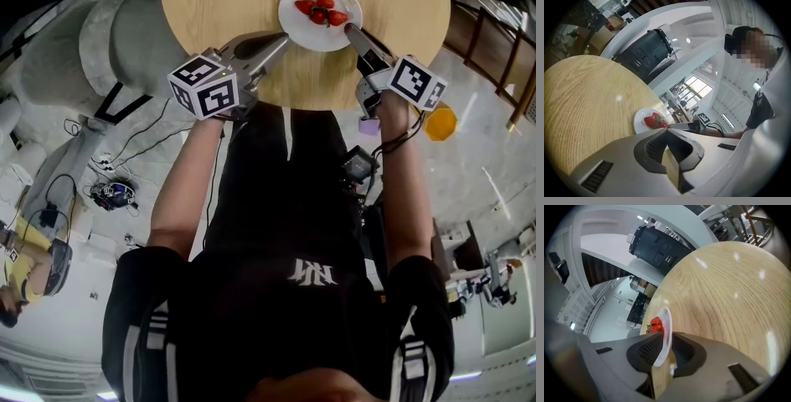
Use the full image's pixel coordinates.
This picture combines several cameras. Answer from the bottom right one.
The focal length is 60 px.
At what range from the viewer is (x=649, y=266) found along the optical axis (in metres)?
1.030

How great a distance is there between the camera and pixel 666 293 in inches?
9.68

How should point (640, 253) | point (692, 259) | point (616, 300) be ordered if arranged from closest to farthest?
point (692, 259) → point (640, 253) → point (616, 300)

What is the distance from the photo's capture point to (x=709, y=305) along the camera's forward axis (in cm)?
8.2

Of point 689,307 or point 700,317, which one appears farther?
point 689,307

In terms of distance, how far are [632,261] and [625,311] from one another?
106.93 inches

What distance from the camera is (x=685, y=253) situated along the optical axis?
67.4cm

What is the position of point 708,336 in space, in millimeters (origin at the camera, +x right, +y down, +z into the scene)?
(55, 45, 65)

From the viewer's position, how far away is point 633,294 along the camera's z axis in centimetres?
334.2

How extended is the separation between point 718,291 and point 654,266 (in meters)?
1.042

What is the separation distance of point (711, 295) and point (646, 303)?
92.7 centimetres

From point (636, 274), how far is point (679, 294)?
3.184 ft

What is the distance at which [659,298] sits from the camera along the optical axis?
0.297 m

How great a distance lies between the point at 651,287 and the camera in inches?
39.97

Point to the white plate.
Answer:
(666, 320)

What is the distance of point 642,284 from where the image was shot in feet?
4.963

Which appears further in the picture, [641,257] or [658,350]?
[641,257]

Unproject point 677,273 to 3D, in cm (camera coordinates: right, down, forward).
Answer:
(4.2, -12.6, 23.0)
